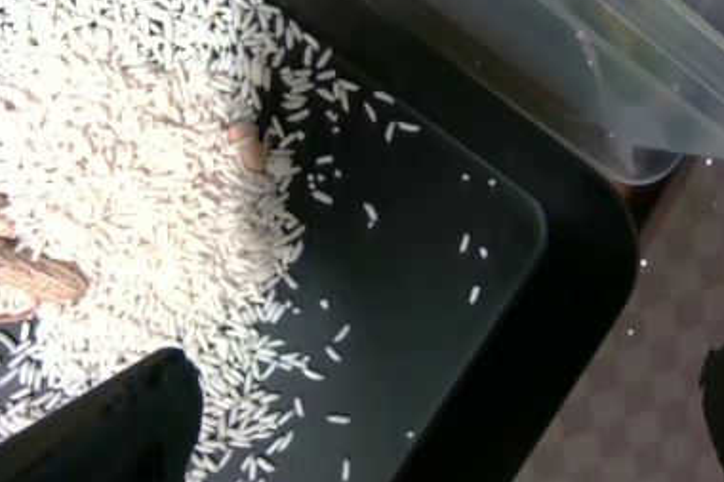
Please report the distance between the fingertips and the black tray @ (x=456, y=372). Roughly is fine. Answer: 0.11 metres
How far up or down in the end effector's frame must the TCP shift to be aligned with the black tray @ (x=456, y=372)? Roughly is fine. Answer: 0.08 metres down
